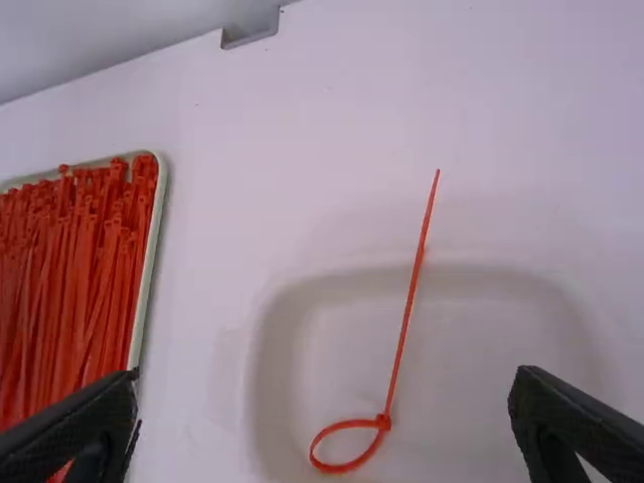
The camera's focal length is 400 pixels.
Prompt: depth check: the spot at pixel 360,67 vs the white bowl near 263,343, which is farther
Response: the spot at pixel 360,67

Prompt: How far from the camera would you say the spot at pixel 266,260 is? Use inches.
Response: 11.9 inches

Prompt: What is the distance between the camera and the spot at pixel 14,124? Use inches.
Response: 19.5 inches

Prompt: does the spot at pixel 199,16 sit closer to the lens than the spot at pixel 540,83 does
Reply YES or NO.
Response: NO

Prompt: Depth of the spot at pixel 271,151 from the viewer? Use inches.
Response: 13.0 inches

